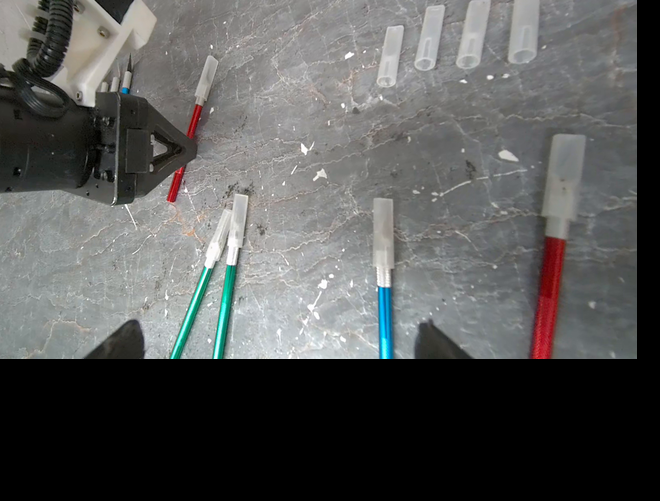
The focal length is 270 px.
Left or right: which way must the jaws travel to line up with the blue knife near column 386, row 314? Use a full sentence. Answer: To center on the blue knife near column 386, row 314, the arm must translate right.
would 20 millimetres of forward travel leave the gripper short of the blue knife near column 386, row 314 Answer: Yes.
